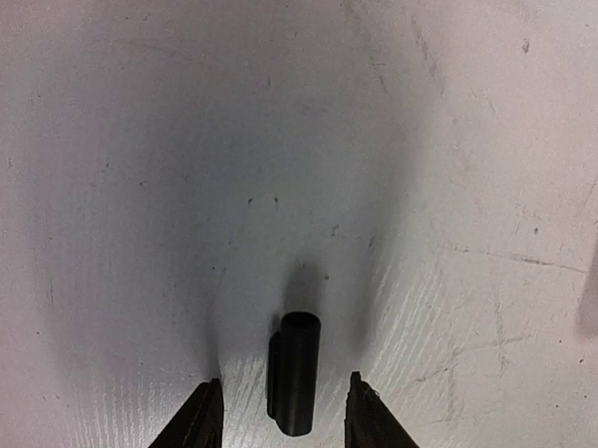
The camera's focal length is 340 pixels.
**Question:** how far away is the point at (382,396) from the camera in this shot
1. 11.4 cm 2. 37.4 cm 3. 16.9 cm 4. 25.1 cm
**Answer:** 1.

**Question:** how far away is the point at (419,158) from the camera in this shot
1. 24.4 cm 2. 9.2 cm 3. 15.0 cm
**Answer:** 2.

**Question:** how far away is the point at (488,203) from the camera in this shot
1. 17.1 cm 2. 10.0 cm 3. 3.4 cm 4. 5.8 cm
**Answer:** 2.

**Question:** how far away is the point at (207,12) from the camera in this shot
1. 2.1 cm 2. 3.9 cm 3. 13.8 cm 4. 7.3 cm
**Answer:** 4.

